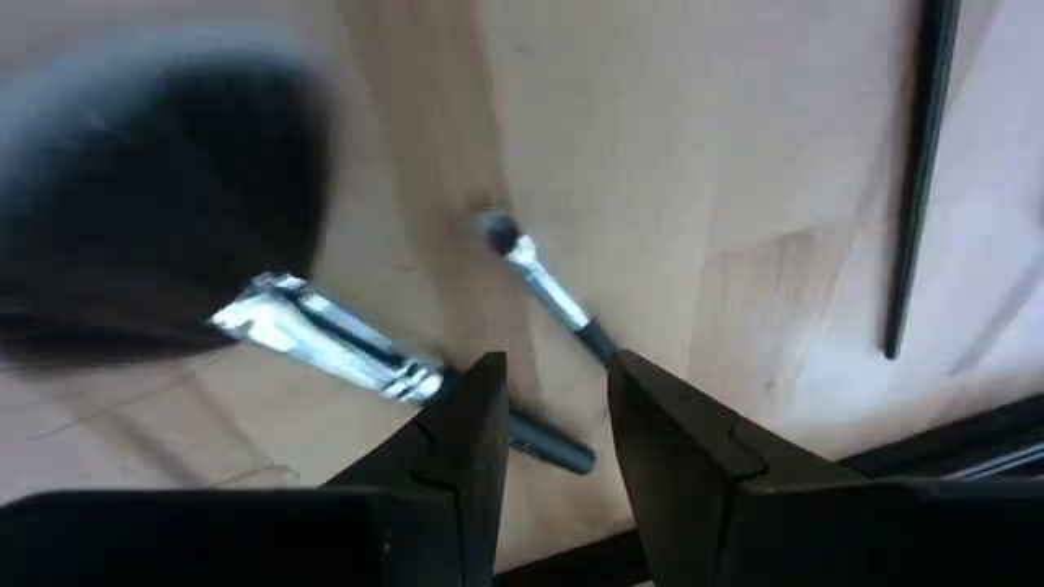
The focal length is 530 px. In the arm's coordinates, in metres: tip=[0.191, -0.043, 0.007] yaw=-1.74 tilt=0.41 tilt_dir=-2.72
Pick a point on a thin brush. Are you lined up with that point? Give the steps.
Thin brush: pixel (544, 292)
Going straight down, the gripper lands at: (539, 302)
Gap right in the picture ≈ 0.001 m
Gap up in the picture ≈ 0.002 m
Picture right, in the arm's axes = (cos(yaw), sin(yaw)) = (cos(-1.74), sin(-1.74)) = (-0.168, -0.986)
Picture up, in the arm's axes = (-sin(yaw), cos(yaw)) = (0.986, -0.168)
Move = gap right × picture right + gap up × picture up = 0.001 × (-0.168, -0.986) + 0.002 × (0.986, -0.168) = (0.002, -0.001) m
New position = tip + move = (0.191, -0.043) + (0.002, -0.001) = (0.193, -0.044) m
Length of the move = √(0.002² + (-0.001)²) = 0.002 m
Lined up (within 0.02 m)? 0.002 < 0.02, so yes
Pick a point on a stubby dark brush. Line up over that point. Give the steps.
Stubby dark brush: pixel (180, 212)
Going straight down, the gripper lands at: (539, 302)
Gap right in the picture ≈ -0.065 m
Gap up in the picture ≈ 0.037 m
Picture right, in the arm's axes = (cos(yaw), sin(yaw)) = (cos(-1.74), sin(-1.74)) = (-0.168, -0.986)
Picture up, in the arm's axes = (-sin(yaw), cos(yaw)) = (0.986, -0.168)
Move = gap right × picture right + gap up × picture up = -0.065 × (-0.168, -0.986) + 0.037 × (0.986, -0.168) = (0.047, 0.058) m
New position = tip + move = (0.191, -0.043) + (0.047, 0.058) = (0.238, 0.015) m
Length of the move = √(0.047² + 0.058²) = 0.075 m
Lined up before moving (within 0.02 m)? 0.075 ≥ 0.02, so no
